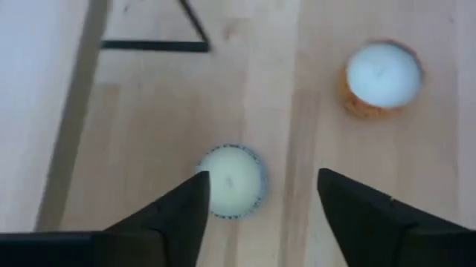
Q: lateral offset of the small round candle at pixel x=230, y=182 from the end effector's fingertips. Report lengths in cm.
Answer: left 1.8 cm
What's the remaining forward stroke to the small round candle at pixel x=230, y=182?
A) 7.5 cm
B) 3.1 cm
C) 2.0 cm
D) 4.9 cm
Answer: A
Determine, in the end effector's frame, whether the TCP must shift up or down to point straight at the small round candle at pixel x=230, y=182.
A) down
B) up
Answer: A
